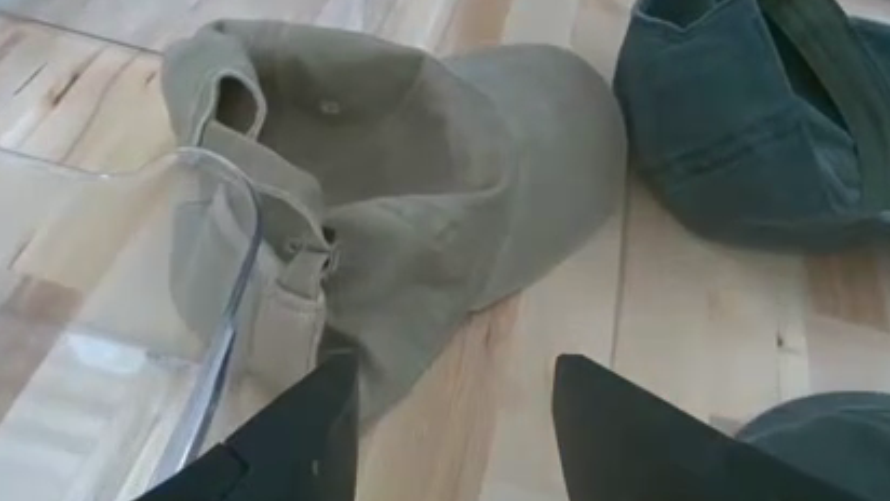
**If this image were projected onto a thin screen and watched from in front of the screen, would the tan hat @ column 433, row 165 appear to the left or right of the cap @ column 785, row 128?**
left

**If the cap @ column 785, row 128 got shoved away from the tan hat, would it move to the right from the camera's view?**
yes

